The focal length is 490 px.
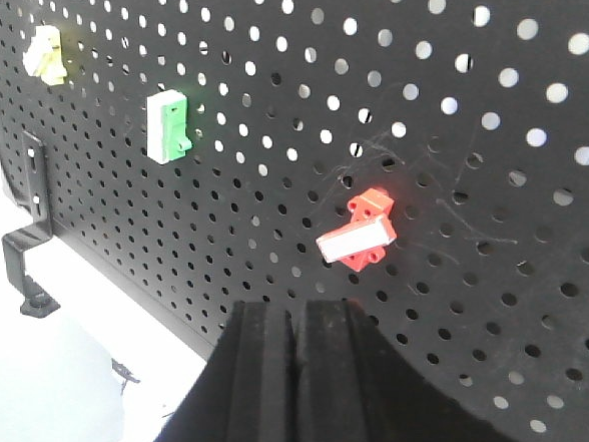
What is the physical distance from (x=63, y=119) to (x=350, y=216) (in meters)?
0.250

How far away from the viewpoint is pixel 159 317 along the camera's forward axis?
0.377 meters

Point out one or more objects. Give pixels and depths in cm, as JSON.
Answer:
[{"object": "red switch", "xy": [360, 235], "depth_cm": 21.6}, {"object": "pale switch", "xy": [47, 57], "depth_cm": 32.3}]

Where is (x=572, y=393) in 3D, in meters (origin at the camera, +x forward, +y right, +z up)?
(0.200, 0.110, -0.068)

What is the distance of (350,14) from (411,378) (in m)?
0.163

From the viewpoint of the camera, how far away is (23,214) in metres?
0.466

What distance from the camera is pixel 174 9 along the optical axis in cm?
26.0

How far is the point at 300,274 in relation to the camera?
268 mm

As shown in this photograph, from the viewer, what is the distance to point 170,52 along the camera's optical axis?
0.272 meters

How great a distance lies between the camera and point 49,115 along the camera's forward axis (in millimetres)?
377

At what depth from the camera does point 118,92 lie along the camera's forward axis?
0.312m

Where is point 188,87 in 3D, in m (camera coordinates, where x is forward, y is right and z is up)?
(0.272, -0.058, 0.074)

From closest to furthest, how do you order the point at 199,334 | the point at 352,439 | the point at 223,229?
the point at 352,439 < the point at 223,229 < the point at 199,334

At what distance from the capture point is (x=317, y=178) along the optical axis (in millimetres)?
239

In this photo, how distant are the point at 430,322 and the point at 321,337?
0.147m

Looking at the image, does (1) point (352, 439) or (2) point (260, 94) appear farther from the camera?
(2) point (260, 94)

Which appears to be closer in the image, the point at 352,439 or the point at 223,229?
the point at 352,439

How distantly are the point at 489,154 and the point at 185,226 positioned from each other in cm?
19.3
